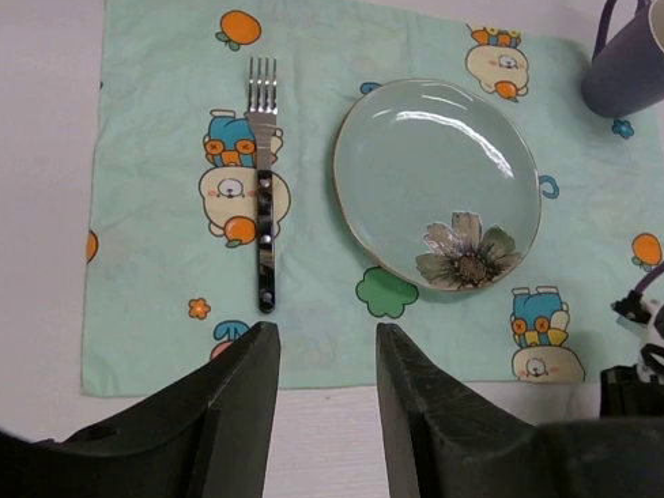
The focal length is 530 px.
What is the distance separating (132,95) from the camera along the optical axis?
0.433 meters

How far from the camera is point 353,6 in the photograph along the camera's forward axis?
0.515 metres

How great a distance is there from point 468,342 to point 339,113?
0.750 ft

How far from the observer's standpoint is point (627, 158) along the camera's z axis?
1.817 ft

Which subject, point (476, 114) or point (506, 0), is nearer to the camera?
point (476, 114)

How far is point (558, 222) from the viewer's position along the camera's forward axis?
0.506 metres

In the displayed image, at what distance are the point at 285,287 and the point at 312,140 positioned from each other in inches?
5.19

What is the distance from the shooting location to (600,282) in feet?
1.641

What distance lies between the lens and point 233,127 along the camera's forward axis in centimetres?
44.7

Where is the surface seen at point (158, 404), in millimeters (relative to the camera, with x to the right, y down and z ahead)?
(-29, 26, 87)

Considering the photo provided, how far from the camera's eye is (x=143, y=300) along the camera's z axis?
38.9 centimetres

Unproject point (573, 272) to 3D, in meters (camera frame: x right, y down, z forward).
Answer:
(0.228, 0.023, 0.495)

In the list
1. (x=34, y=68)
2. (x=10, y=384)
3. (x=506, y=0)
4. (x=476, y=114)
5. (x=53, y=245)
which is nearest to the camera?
(x=10, y=384)

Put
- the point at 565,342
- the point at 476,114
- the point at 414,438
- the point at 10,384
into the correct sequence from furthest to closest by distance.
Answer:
the point at 476,114
the point at 565,342
the point at 10,384
the point at 414,438

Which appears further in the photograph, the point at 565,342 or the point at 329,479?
the point at 565,342

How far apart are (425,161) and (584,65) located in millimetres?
243

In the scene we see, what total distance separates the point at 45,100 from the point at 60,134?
3.0 centimetres

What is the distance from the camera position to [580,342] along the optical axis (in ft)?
1.560

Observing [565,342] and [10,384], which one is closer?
[10,384]

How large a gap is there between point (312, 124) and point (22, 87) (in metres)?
0.225

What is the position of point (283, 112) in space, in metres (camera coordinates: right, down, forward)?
(-0.041, -0.117, 0.462)

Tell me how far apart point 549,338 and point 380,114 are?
25.0 cm

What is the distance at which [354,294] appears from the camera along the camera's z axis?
1.415ft
